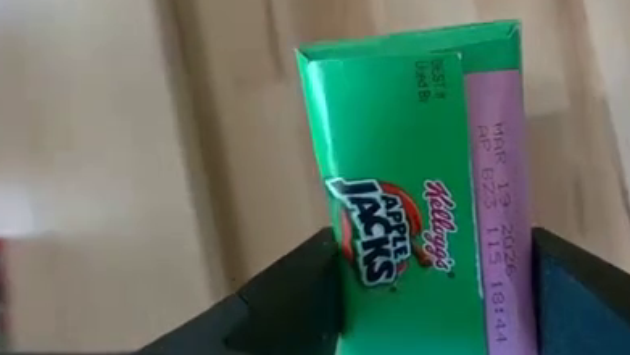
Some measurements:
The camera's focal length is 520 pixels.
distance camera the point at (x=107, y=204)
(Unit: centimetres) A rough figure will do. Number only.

22

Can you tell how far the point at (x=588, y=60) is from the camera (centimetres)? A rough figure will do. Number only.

20

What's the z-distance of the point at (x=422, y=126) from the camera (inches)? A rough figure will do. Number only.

4

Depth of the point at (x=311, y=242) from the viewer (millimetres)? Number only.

97

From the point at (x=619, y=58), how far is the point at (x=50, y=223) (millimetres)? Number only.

239

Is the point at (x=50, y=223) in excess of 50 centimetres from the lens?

No

